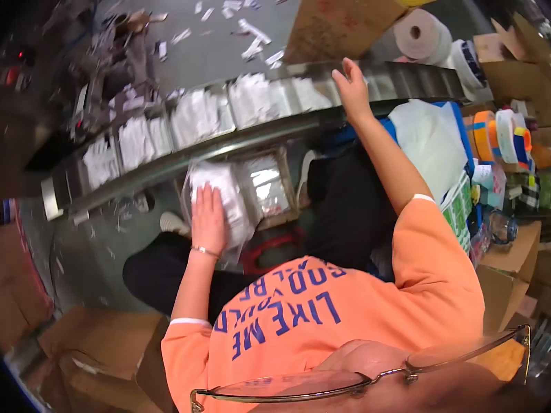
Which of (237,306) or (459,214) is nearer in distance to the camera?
(237,306)

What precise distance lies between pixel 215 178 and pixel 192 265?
7.71 inches

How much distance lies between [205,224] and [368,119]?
0.354 meters

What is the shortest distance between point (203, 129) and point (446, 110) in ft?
2.317

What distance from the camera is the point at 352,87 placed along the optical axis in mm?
306

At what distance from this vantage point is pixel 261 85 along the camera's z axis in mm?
418

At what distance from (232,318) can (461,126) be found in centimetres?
86.5

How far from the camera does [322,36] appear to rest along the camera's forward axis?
1.699 ft

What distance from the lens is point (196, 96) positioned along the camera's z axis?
0.407m

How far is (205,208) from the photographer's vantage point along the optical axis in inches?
16.28

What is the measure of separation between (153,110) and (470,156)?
0.995m

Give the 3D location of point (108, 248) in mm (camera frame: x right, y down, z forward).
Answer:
(-780, 198, 747)

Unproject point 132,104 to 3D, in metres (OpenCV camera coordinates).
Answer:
(-0.532, -0.367, 0.578)

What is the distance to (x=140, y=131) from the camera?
392 millimetres

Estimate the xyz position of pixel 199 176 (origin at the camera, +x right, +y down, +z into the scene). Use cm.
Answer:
(-17.1, -6.6, 45.5)

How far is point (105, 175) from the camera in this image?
405 mm

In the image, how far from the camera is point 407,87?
559 mm

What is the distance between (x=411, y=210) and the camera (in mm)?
287

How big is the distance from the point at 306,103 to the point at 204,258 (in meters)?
0.454
